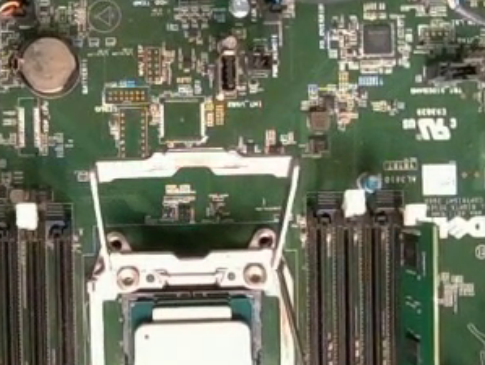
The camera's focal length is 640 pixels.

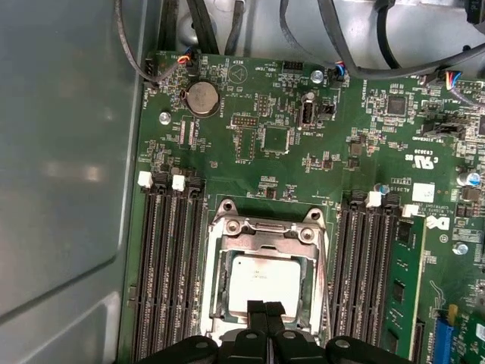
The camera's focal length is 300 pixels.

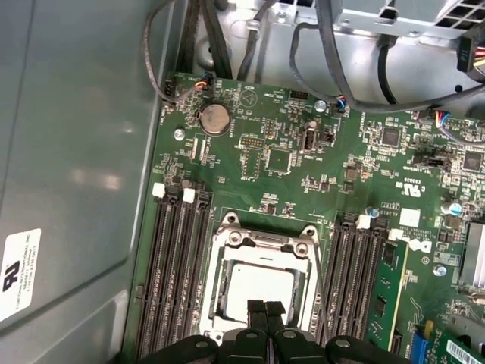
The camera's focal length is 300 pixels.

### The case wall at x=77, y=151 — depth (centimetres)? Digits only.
12.7

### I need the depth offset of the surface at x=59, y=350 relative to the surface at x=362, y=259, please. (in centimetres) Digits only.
-5.9

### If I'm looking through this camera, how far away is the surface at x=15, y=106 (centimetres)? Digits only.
9.1

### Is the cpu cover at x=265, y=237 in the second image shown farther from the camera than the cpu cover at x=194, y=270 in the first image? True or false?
false

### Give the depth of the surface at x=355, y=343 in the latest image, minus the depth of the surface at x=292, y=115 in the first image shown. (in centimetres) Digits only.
-14.4

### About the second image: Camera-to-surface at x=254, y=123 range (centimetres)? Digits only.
19.1

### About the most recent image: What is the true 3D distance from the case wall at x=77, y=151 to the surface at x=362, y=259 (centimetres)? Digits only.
18.1

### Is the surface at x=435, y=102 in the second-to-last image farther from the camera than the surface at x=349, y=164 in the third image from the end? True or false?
false

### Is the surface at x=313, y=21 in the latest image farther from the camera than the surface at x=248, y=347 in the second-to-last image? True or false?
true

